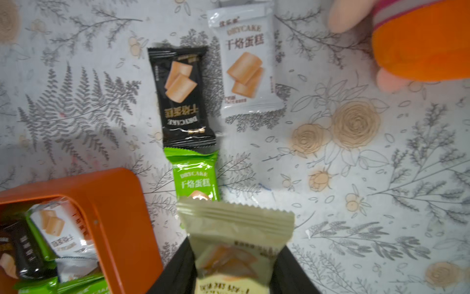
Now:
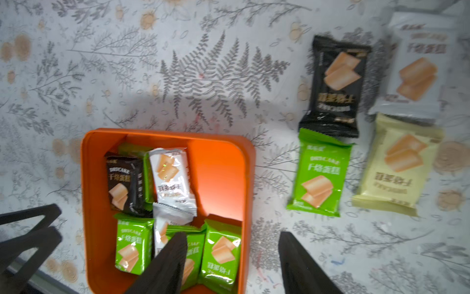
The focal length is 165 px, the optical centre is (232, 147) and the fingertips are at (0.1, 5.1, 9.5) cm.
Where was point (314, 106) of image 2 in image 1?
[165, 123]
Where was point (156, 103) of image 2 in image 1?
[30, 154]
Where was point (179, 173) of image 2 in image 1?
[66, 224]
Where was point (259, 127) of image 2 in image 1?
[134, 154]
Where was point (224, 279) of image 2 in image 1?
out of view
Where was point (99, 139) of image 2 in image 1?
out of view
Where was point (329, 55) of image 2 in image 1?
[161, 68]
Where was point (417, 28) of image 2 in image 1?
[233, 22]
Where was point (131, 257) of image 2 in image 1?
out of view
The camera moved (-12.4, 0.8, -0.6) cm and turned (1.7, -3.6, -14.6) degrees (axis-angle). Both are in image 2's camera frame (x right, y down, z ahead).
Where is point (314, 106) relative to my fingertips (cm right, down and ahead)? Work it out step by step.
Same point in image 1: (165, 123)
Lens distortion: small
Corrected for the turn = (165, 123) rotated by (-1.7, 3.6, 14.6) degrees = (184, 114)
Parallax in x = 184 − 314 = -130 px
Pixels from centre = 184 − 232 = -48 px
Depth = (focal length × move right − pixels from centre × move ahead) / parallax = (165 × (-12.4) − (-48) × (-0.6)) / (-130) = (-2046 − 28.8) / (-130) = -2074.8 / (-130) = 16.0 cm
Right of the camera ≈ 8.0 cm
Down from the camera ≈ -3.7 cm
Offset = (right, down, depth) − fingertips = (8.0, -3.7, 16.0) − (0.1, 5.1, 9.5) = (7.9, -8.8, 6.5) cm
Between the fingers? no
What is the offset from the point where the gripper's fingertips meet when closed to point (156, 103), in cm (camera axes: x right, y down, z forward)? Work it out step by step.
Same point in image 1: (30, 154)
Lens distortion: small
Corrected for the turn = (30, 154) rotated by (-1.7, 3.6, 14.6) degrees = (58, 112)
Parallax in x = 58 − 156 = -98 px
Pixels from centre = 58 − 232 = -174 px
Depth = (focal length × move right − pixels from centre × move ahead) / parallax = (165 × (-12.4) − (-174) × (-0.6)) / (-98) = (-2046 − 104.4) / (-98) = -2150.4 / (-98) = 21.9 cm
Right of the camera ≈ -10.1 cm
Down from the camera ≈ -5.4 cm
Offset = (right, down, depth) − fingertips = (-10.1, -5.4, 21.9) − (0.1, 5.1, 9.5) = (-10.2, -10.5, 12.4) cm
Between the fingers? no
